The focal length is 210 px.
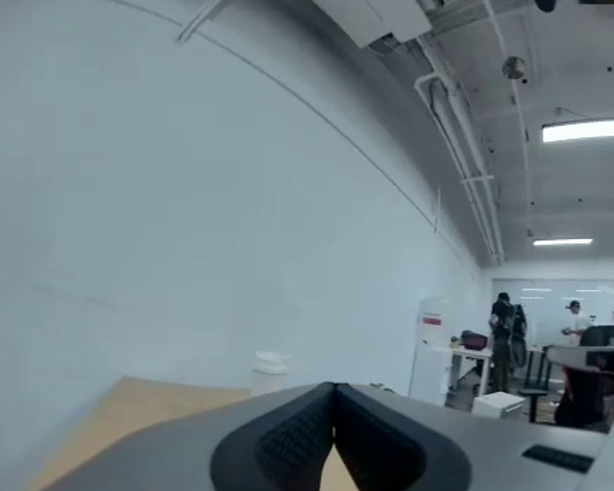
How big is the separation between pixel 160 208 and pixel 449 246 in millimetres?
2982

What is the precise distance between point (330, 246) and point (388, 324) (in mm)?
788

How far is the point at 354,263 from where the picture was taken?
1231mm

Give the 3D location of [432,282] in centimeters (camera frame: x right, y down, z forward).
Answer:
(132.9, 36.2, 201.3)

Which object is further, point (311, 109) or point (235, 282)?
point (311, 109)

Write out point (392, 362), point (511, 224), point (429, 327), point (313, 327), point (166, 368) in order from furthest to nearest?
point (511, 224) > point (429, 327) > point (392, 362) > point (313, 327) > point (166, 368)

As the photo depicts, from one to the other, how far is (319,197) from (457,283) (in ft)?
9.12

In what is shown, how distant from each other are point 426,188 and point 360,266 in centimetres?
154.1

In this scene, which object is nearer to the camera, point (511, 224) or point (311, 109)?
point (311, 109)

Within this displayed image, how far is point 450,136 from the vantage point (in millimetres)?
1644

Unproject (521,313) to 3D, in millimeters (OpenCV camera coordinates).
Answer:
(2740, 768, 1858)

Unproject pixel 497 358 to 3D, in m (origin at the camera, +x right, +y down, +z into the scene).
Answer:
(2.435, 1.375, 1.856)

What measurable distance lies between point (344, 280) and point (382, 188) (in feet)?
2.65

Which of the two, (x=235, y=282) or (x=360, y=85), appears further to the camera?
(x=360, y=85)

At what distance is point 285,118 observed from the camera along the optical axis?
1030mm

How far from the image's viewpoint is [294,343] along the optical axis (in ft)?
2.99

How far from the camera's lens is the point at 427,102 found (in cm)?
145.2

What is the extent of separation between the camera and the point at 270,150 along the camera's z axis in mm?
959

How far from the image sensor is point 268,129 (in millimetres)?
962

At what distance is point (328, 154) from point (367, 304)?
0.93m

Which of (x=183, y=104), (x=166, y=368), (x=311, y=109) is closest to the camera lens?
(x=166, y=368)

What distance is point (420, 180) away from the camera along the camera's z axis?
6.783 ft

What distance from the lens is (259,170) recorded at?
0.92 meters
